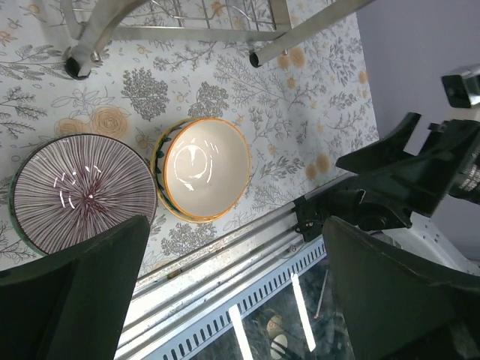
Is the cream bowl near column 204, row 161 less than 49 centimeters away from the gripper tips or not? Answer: yes
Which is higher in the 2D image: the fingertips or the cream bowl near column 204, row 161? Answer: the cream bowl near column 204, row 161
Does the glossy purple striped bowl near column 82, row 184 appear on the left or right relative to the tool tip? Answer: left
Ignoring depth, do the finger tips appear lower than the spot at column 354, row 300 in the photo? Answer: no
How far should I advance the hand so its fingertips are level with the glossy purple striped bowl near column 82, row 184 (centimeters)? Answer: about 10.3 centimeters
